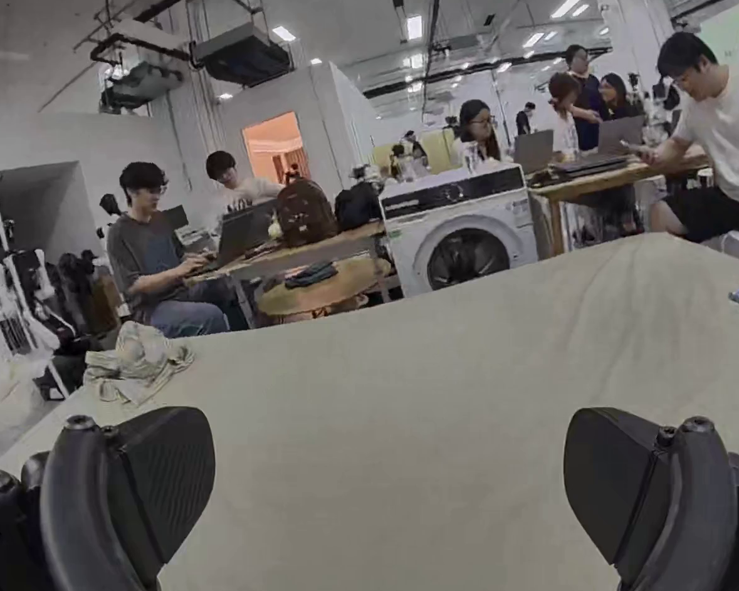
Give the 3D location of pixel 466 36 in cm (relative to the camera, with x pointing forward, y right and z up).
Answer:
(645.7, 218.9, 587.3)

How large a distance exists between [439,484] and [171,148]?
21.951 feet

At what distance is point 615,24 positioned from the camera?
12.659 ft

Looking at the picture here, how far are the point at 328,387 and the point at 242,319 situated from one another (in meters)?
1.352

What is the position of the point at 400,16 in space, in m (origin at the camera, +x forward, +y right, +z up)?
(5.925, 0.595, 5.837)

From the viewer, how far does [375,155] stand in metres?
6.797

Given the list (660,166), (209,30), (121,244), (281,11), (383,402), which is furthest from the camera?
(281,11)

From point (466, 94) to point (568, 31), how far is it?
281.3cm

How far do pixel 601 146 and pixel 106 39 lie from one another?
17.522ft

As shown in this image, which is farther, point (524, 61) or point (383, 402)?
point (524, 61)

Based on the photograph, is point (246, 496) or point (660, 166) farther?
point (660, 166)

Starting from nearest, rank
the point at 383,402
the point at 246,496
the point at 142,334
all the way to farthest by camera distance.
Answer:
the point at 246,496 < the point at 383,402 < the point at 142,334

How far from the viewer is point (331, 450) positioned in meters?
0.536

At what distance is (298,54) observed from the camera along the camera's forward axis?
5840mm

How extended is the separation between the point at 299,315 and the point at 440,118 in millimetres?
6986

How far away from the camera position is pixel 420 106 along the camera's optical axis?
7111 millimetres

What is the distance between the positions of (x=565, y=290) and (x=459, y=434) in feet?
1.624

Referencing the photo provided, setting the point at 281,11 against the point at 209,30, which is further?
the point at 281,11

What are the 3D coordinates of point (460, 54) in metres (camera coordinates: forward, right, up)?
(6.615, 2.041, 5.392)

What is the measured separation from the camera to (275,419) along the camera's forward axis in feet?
2.130

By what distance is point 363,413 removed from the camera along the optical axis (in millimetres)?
608

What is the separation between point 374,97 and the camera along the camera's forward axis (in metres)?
7.037

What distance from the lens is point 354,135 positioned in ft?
19.997
